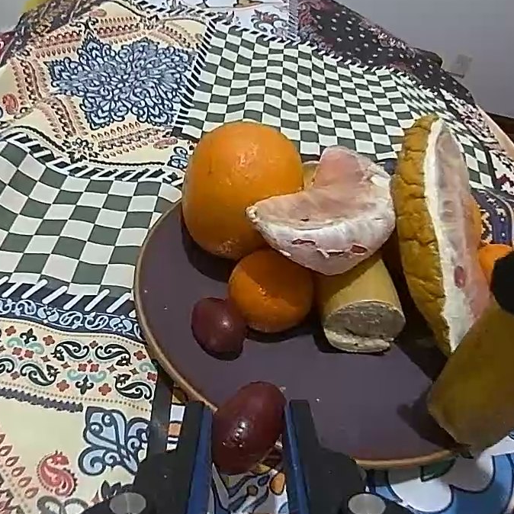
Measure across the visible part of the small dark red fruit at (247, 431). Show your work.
Physical size ≈ 2.4 cm
Edge pixels: (245, 472), (251, 382)
Size in the image = √((251 - 245)² + (472 - 382)²) = 90 px
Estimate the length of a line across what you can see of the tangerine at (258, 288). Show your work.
Physical size ≈ 3.7 cm
Edge pixels: (231, 272), (307, 316)
Size in the image = √((307 - 231)² + (316 - 272)²) = 88 px
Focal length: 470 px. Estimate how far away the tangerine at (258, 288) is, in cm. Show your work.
Depth = focal length × physical size / size in the image = 470 × 3.7 / 88 = 19.8 cm
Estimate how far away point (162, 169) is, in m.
0.278
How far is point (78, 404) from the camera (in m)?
0.168
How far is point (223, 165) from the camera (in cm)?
19.5
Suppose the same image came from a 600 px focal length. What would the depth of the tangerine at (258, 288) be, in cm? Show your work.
Depth = focal length × physical size / size in the image = 600 × 3.7 / 88 = 25.2 cm
